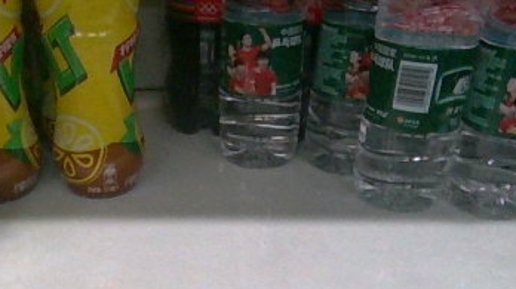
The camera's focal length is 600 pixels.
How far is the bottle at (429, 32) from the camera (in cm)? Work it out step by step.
True size: about 6.2 cm
Endpoints: (376, 22), (478, 41)
Size in the image = sqrt((478 - 376)^2 + (41 - 22)^2) = 104 px
Distance = focal length * true size / size in the image = 600 * 6.2 / 104 = 35.8 cm
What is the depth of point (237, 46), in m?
0.438
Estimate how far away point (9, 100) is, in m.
0.402
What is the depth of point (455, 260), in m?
0.371
